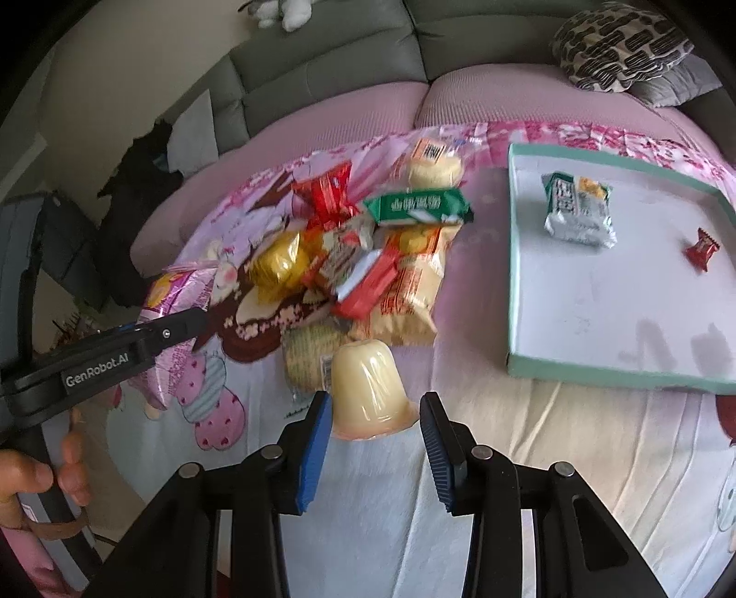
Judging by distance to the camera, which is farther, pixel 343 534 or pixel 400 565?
pixel 343 534

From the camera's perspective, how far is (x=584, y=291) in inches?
6.07

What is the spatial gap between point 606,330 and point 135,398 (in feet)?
1.424

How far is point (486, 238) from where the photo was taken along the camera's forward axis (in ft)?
0.684

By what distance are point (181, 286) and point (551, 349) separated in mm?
233

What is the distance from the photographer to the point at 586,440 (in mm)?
114

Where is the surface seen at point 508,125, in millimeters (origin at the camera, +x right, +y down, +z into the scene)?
(189, -277, 290)

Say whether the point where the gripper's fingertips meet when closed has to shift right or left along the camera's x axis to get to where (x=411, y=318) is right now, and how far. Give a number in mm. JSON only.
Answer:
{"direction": "right", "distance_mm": 22}

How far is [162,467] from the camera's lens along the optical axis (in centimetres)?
18.5

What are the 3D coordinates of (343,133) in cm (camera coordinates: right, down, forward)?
(-6.4, -42.1, 52.2)

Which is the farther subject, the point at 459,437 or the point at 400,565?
the point at 400,565

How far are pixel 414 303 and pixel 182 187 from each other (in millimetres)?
1256

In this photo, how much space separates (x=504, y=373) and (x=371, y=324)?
3.57 inches

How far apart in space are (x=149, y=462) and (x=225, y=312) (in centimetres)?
18.8

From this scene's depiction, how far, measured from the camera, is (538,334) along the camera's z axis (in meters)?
0.156

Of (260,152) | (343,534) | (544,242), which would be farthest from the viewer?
(260,152)

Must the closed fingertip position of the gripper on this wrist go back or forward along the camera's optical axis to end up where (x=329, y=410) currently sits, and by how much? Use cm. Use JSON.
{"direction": "back", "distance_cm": 1.9}

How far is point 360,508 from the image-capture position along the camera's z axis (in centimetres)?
14.2

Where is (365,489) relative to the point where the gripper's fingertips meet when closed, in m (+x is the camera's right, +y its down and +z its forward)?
(-0.005, 0.062, 0.018)

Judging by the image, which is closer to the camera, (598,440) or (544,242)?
(598,440)

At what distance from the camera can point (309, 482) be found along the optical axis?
0.239 feet

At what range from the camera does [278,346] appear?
0.230m

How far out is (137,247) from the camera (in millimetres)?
898

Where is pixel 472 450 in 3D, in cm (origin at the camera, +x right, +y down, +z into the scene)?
(3.0, 3.8, 7.6)

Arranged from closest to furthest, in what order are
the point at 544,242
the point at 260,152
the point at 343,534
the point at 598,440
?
the point at 598,440
the point at 343,534
the point at 544,242
the point at 260,152

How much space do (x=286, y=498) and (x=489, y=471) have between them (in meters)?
0.055

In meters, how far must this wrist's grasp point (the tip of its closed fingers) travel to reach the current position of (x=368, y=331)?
0.067
